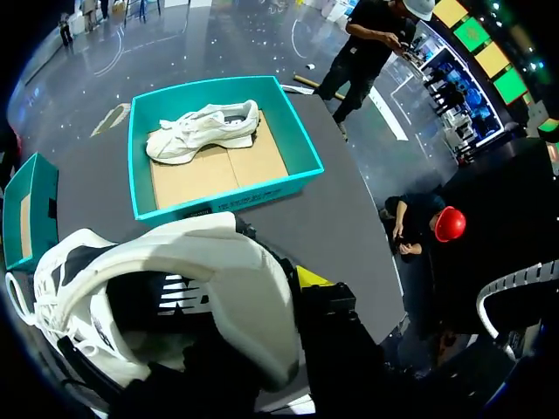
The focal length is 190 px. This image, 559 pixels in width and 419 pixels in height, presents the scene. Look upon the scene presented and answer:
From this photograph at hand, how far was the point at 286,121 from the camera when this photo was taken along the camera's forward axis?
431 mm

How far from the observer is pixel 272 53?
6.308ft

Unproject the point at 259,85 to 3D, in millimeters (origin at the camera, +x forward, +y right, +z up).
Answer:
(429, -58, 313)

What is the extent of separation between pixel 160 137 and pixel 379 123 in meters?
2.687

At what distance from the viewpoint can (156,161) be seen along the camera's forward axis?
0.386 metres

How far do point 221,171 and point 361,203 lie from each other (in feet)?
1.444

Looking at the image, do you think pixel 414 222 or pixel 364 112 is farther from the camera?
pixel 364 112

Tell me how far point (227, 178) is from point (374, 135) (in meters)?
2.227

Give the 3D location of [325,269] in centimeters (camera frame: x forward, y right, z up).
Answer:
(46.6, 11.9, -18.2)

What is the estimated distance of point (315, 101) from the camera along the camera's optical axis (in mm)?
649

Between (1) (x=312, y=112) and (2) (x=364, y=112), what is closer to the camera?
(1) (x=312, y=112)

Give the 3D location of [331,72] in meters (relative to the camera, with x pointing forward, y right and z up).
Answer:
(1.084, 0.369, 0.954)

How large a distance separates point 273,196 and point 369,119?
236.1 centimetres

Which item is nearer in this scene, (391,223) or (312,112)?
(312,112)

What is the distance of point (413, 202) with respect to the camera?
46.42 inches

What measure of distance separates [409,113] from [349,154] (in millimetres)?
3625

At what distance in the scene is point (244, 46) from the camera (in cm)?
182.5

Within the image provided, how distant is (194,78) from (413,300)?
350.2cm

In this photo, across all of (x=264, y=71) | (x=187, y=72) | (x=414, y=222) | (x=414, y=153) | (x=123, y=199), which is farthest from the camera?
(x=414, y=153)

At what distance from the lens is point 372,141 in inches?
78.45

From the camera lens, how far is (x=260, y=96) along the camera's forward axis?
18.57 inches

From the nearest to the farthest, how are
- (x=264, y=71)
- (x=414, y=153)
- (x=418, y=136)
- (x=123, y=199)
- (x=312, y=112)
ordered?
(x=123, y=199), (x=312, y=112), (x=264, y=71), (x=414, y=153), (x=418, y=136)

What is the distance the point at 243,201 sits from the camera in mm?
370
